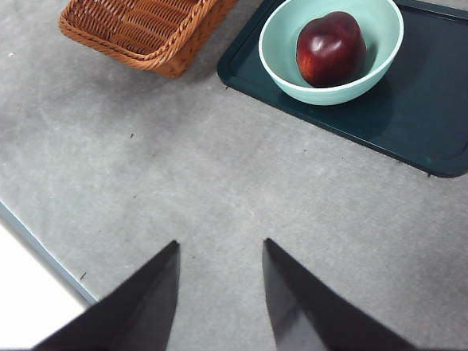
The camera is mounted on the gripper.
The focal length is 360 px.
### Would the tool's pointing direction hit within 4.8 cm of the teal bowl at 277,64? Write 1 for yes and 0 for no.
0

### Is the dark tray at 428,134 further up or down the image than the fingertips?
up

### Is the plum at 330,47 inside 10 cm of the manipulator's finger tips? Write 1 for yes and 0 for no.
0

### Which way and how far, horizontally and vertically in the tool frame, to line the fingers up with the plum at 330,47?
right by 9.5 cm / up by 5.5 cm

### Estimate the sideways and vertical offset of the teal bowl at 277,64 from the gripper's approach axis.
right by 5.5 cm / up by 3.8 cm

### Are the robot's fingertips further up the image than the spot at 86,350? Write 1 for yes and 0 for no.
1

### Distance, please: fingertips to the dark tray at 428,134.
~25.9 cm

